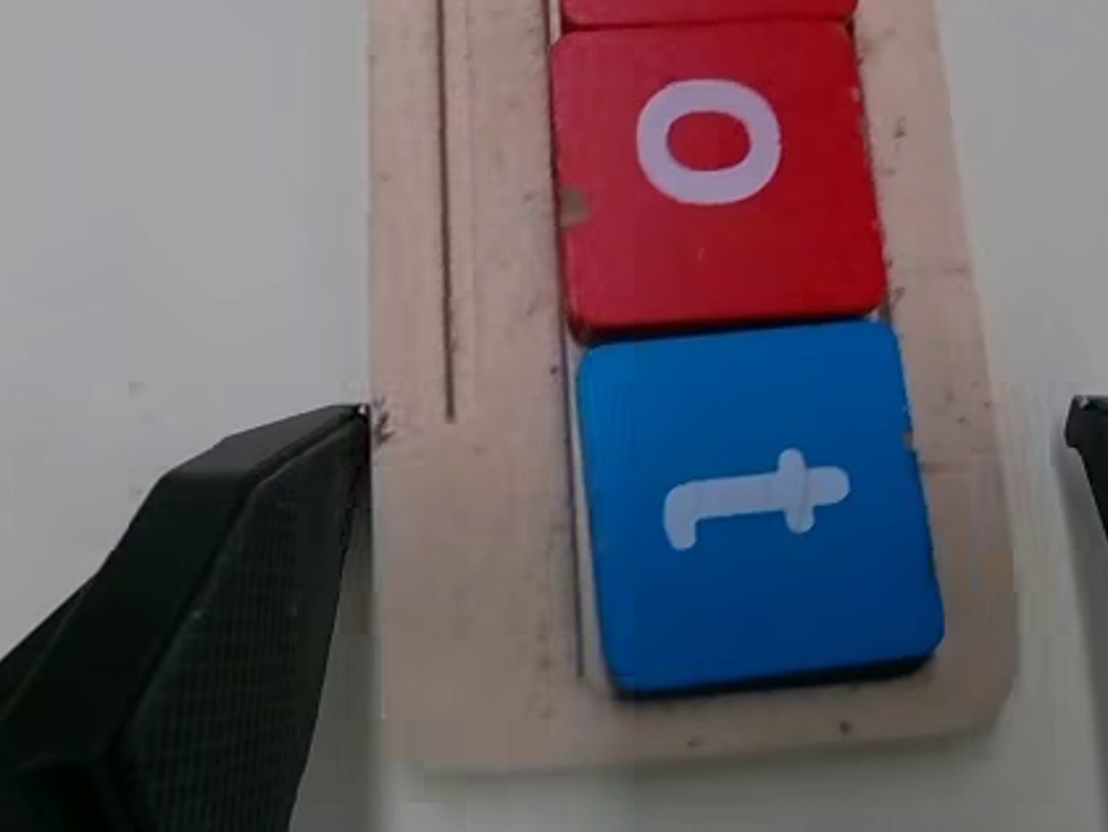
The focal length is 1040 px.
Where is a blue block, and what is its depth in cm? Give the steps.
Position in the image: (748, 459)
Edges: (741, 332), (777, 680)
Size in pixels = √((777 − 741)² + (680 − 332)²) = 350 px
Real size ≈ 3.1 cm
Depth = focal length × real size ÷ size in pixels = 1040 × 3.1 ÷ 350 = 9.2 cm
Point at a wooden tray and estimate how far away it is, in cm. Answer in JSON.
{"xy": [490, 670], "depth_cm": 9.4}
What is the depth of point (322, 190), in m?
0.11
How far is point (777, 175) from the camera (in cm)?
10.0
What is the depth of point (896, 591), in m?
0.09
